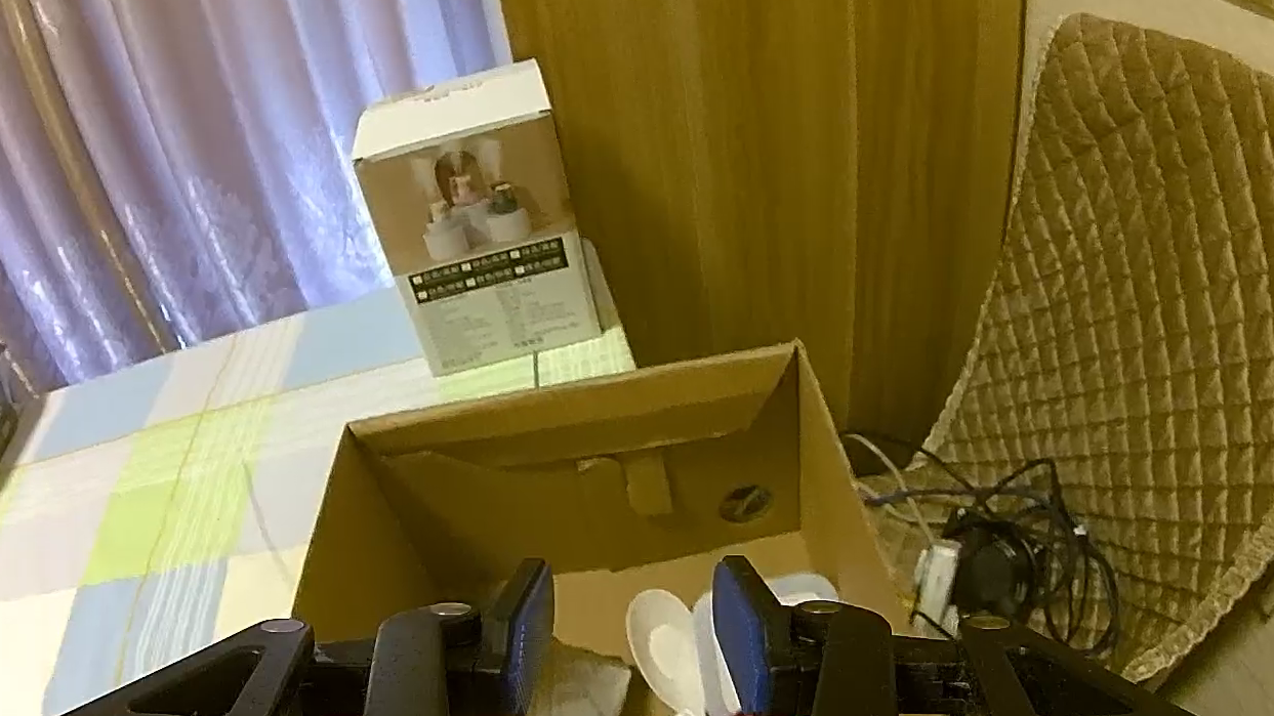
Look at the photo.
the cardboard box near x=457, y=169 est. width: 0.129 m
